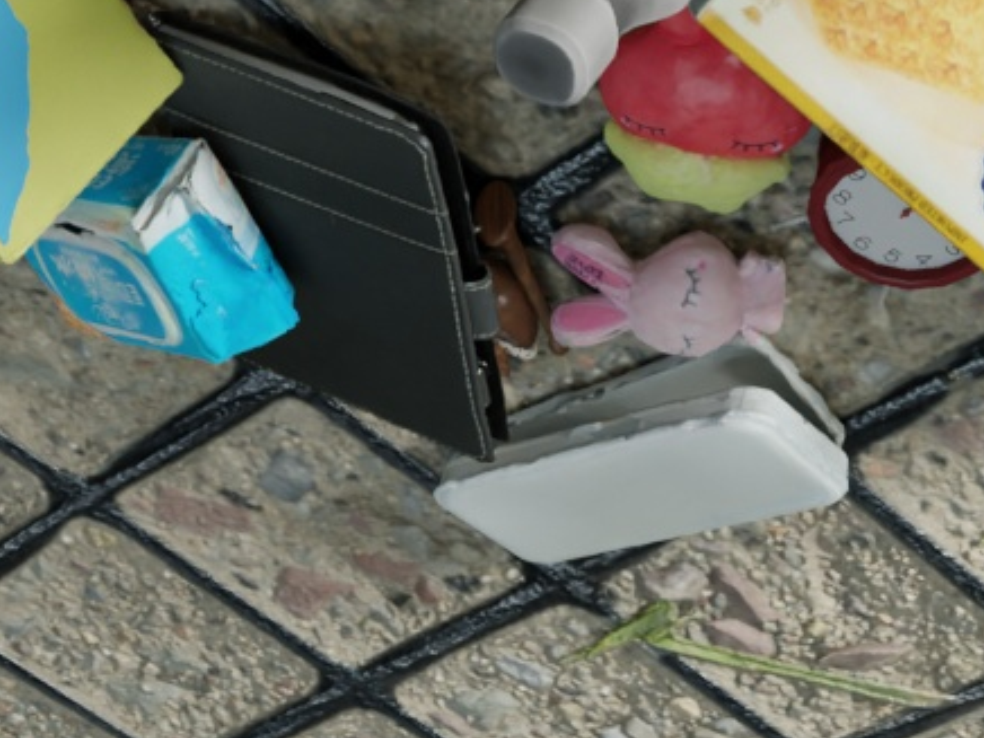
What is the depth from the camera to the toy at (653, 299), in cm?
93.8
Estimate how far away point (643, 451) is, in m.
0.987
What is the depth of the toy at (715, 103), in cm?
85.5
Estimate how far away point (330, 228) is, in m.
0.918
